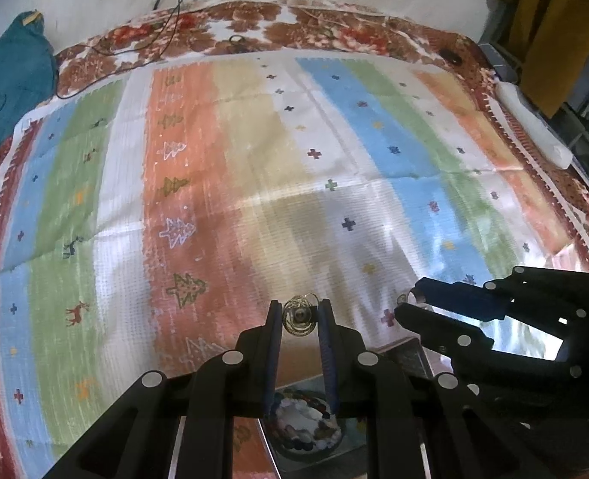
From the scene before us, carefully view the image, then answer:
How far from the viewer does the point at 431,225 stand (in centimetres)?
32.3

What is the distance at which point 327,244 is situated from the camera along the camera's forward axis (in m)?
0.288

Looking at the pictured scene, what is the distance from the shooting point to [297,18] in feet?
1.886

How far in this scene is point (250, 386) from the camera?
0.068 metres

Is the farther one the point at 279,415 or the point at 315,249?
the point at 315,249

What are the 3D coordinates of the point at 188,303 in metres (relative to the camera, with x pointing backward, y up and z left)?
(-0.238, -0.062, 0.104)

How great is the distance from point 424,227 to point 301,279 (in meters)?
0.181

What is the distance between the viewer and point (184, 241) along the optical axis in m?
0.269

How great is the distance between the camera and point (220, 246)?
272 mm

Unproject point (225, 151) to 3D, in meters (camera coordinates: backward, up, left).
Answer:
(-0.334, 0.119, 0.093)

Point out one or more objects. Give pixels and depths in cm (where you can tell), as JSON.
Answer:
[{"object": "dark cable", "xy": [178, 7]}, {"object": "small gold wire earring", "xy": [300, 317]}, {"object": "striped bedspread", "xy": [218, 202], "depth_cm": 29.6}]

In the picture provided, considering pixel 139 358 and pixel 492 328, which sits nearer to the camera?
pixel 139 358

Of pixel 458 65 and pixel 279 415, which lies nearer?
pixel 279 415

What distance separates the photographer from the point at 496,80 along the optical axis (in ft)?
2.183

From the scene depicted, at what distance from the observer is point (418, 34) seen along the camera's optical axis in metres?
0.673

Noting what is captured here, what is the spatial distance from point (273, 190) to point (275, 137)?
0.318ft

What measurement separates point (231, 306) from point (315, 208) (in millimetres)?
146
